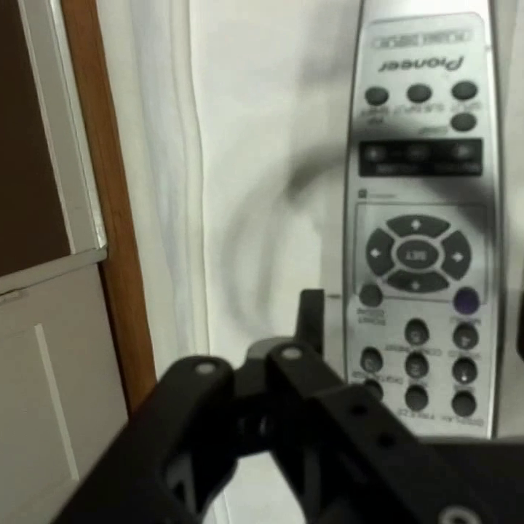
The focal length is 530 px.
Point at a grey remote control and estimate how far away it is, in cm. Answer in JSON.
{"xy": [423, 204], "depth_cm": 15.3}
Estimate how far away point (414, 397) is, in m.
0.161
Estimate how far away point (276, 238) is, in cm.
19.8
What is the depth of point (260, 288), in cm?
20.7
